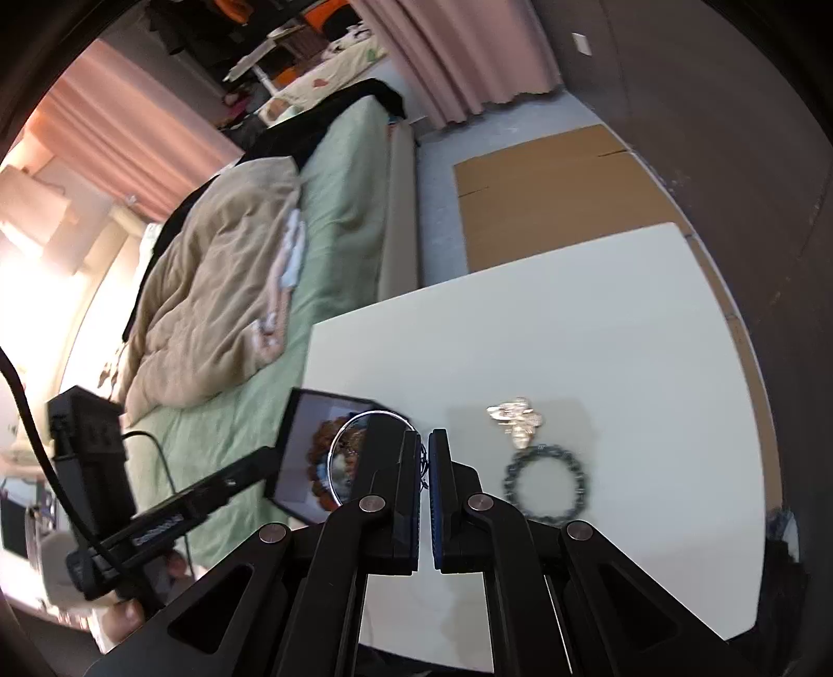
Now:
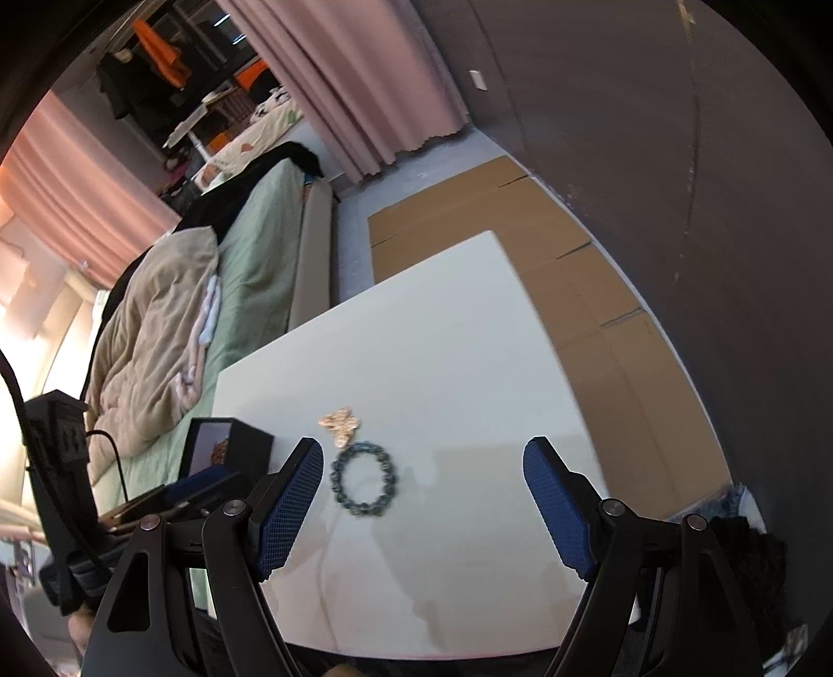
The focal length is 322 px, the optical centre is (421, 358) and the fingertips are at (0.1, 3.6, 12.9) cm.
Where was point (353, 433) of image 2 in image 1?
[535, 432]
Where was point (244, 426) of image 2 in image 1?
[379, 407]
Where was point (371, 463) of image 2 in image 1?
[559, 471]
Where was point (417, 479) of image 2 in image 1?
[613, 494]
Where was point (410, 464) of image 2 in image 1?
[602, 476]
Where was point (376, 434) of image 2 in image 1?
[564, 436]
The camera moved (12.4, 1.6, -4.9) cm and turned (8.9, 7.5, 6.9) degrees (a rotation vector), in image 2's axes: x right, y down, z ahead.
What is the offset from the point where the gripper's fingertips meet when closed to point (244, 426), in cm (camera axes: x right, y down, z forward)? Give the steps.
In image 1: (379, 407)
Lens distortion: too large to triangulate
Depth ~ 28.5 cm
Right of the camera ~ -17.9 cm
Down from the camera ~ 6.9 cm
Offset = (right, down, depth) - fingertips = (-17.9, 6.9, 28.5) - (0.1, 3.6, 12.9) = (-18.0, 3.3, 15.6) cm
Between the fingers? no
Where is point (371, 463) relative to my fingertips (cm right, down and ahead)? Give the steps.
In image 1: (559, 471)
Lens distortion: too large to triangulate
Depth ~ 25.5 cm
Right of the camera ~ -4.1 cm
Down from the camera ~ 8.7 cm
Offset = (right, down, depth) - fingertips = (-4.1, 8.7, 25.5) - (0.1, 3.6, 12.9) = (-4.2, 5.1, 12.6) cm
Between the fingers? no
